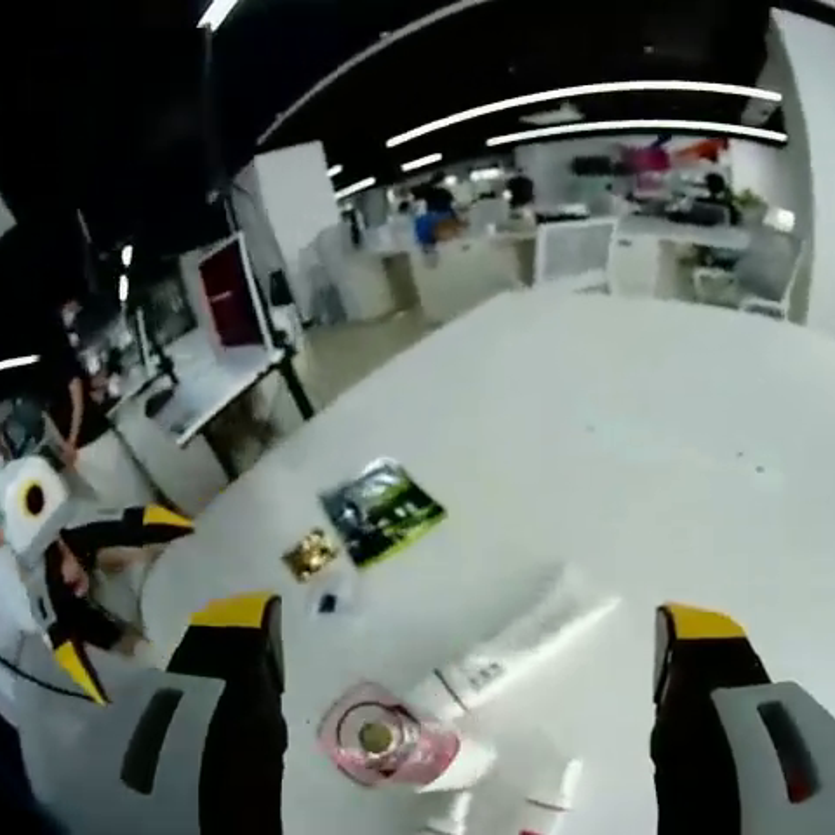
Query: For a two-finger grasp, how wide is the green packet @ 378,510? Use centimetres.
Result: 11.5
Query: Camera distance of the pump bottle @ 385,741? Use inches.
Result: 3.8
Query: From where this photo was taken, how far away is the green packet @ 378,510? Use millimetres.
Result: 424
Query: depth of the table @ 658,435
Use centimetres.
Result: 42.8
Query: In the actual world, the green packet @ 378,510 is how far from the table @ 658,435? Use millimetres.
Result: 360
